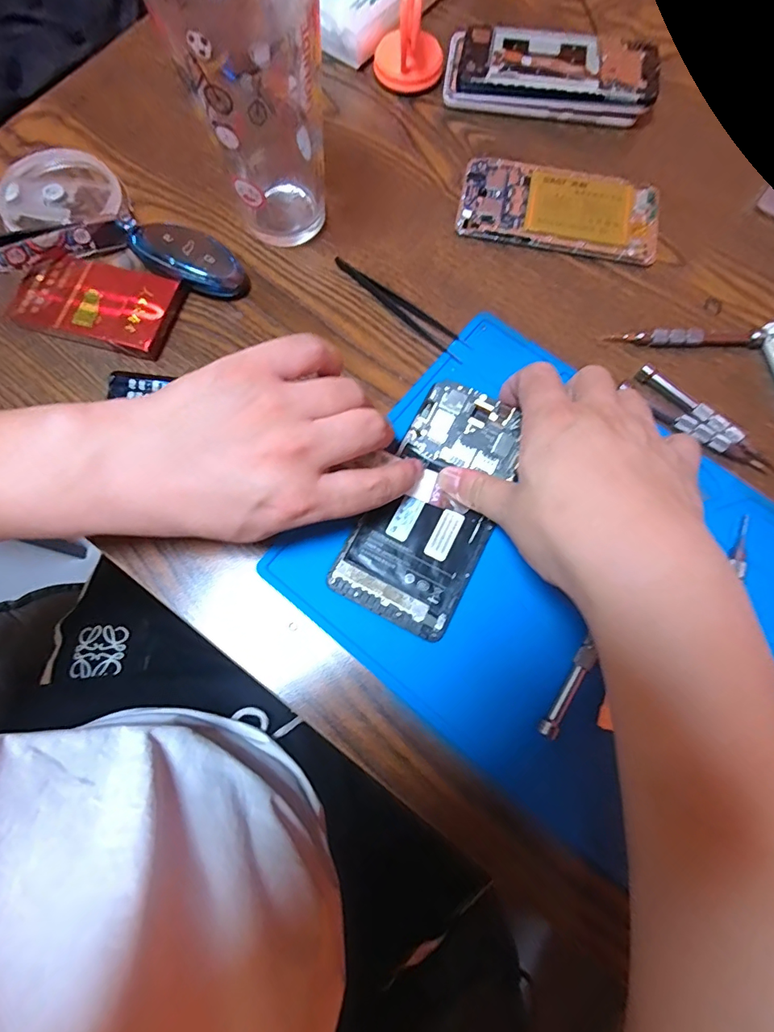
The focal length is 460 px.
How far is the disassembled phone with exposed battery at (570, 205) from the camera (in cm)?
33.7
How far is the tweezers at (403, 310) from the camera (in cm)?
31.8
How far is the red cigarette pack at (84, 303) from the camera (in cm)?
31.0
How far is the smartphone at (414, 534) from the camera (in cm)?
27.6
